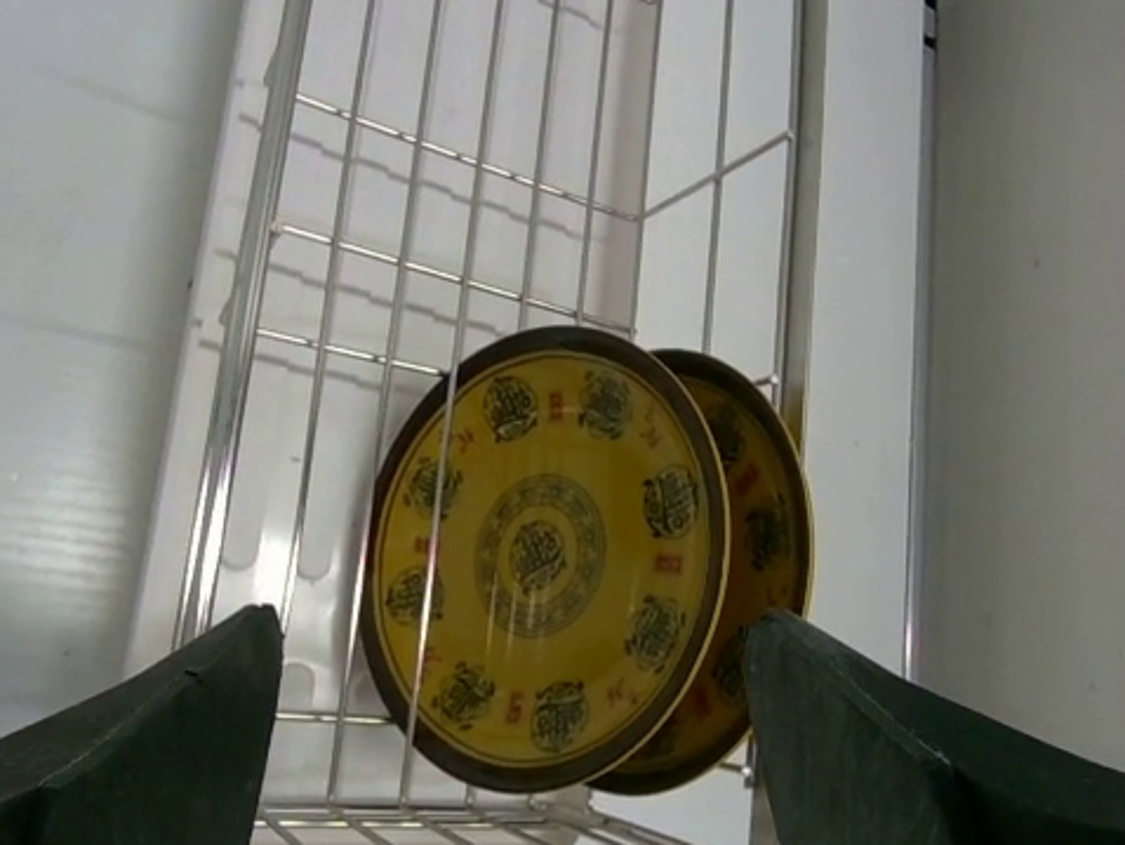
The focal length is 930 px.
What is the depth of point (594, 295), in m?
0.433
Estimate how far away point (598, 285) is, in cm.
43.5
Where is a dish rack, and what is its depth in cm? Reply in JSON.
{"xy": [521, 121], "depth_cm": 42.4}
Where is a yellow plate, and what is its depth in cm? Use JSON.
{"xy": [573, 549], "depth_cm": 30.7}
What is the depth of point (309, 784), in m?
0.332
